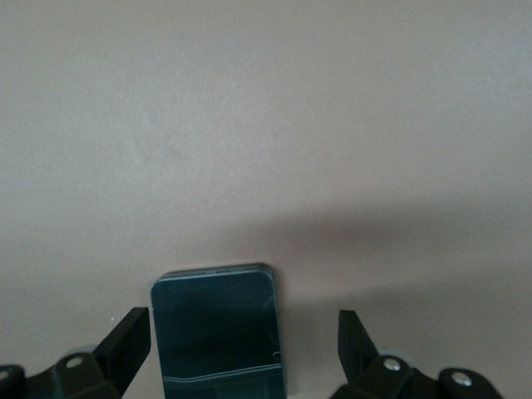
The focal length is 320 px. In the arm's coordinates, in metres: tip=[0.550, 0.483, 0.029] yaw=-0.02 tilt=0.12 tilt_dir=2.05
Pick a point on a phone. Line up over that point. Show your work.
Phone: pixel (218, 333)
Where the gripper would land: (250, 305)
Error right in the picture ≈ -0.020 m
Error up in the picture ≈ -0.016 m
Picture right, in the arm's axes = (cos(yaw), sin(yaw)) = (cos(-0.02), sin(-0.02)) = (1.000, -0.020)
Picture up, in the arm's axes = (-sin(yaw), cos(yaw)) = (0.020, 1.000)
Move = error right × picture right + error up × picture up = -0.020 × (1.000, -0.020) + (-0.016) × (0.020, 1.000) = (-0.020, -0.016) m
Target = tip + move = (0.550, 0.483) + (-0.020, -0.016) = (0.530, 0.467) m
Length of the move = √((-0.020)² + (-0.016)²) = 0.026 m
Lined up already (within 0.02 m)? 0.026 ≥ 0.02, so no
